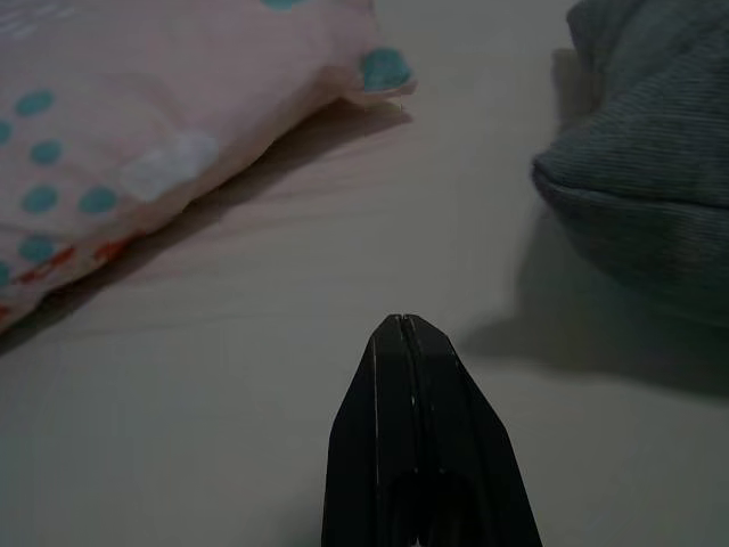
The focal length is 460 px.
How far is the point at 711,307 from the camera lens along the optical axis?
0.382ft

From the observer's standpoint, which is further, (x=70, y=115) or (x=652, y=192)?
(x=70, y=115)

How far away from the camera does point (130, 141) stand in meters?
0.230

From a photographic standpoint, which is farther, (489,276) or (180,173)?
(180,173)

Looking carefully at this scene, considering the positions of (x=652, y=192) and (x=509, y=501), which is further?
(x=652, y=192)

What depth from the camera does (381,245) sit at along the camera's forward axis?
21.8 centimetres

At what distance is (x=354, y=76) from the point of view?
0.273m

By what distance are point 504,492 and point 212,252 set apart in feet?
0.664

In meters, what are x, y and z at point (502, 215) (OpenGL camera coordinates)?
(0.067, 0.028, -0.216)

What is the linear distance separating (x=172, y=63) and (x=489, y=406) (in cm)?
23.7

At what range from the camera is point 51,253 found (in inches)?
9.25

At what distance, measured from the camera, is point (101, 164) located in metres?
0.229

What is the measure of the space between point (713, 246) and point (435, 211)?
0.137m

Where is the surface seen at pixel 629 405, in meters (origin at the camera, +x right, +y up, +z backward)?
(0.088, -0.042, -0.151)

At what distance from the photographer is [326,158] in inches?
10.86

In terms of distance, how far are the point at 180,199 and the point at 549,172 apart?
0.207m

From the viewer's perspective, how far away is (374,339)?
0.094 metres

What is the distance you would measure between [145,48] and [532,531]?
0.886 ft

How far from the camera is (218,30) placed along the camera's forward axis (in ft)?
0.776

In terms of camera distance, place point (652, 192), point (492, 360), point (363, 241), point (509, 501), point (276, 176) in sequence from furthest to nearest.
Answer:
1. point (276, 176)
2. point (363, 241)
3. point (492, 360)
4. point (652, 192)
5. point (509, 501)

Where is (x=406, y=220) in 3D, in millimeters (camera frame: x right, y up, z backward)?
(22, 27, -227)

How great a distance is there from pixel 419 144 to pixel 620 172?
185mm

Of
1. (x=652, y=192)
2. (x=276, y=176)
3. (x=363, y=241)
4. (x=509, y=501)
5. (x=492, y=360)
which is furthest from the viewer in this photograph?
(x=276, y=176)
